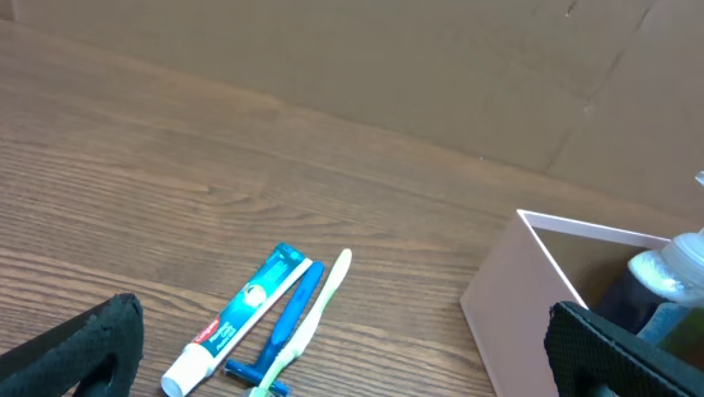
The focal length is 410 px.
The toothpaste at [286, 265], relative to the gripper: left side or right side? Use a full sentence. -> Relative to the end effector, the toothpaste at [286, 265] falls on the left.
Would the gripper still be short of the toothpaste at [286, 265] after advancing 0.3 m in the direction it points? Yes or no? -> no
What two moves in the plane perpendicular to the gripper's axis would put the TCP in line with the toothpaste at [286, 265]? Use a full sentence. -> The in-plane displacement from the gripper axis to the toothpaste at [286, 265] amounts to 0.047 m to the left and 0.133 m down.
